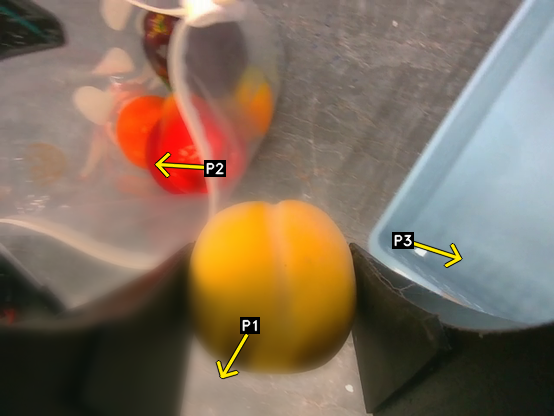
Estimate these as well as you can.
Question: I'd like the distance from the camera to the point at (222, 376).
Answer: 36.4 centimetres or so.

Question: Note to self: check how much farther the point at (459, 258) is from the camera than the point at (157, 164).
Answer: by 7.3 centimetres

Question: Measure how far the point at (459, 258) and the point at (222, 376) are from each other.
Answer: roughly 27.0 centimetres

